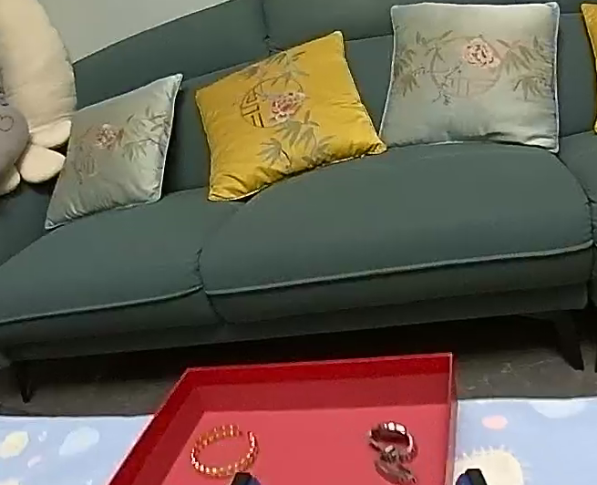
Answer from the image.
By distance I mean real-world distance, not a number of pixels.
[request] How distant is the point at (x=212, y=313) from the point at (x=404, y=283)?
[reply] 0.38 metres
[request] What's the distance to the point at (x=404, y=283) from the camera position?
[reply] 0.92 metres
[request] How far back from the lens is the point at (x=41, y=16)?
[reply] 1.80 metres
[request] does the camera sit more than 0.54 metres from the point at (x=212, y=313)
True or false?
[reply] True
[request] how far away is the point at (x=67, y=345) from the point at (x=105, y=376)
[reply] 0.29 metres
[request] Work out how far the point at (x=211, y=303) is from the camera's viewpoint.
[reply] 1.06 metres
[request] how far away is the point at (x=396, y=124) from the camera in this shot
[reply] 1.30 metres
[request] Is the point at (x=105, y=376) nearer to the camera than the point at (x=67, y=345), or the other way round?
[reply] The point at (x=67, y=345)
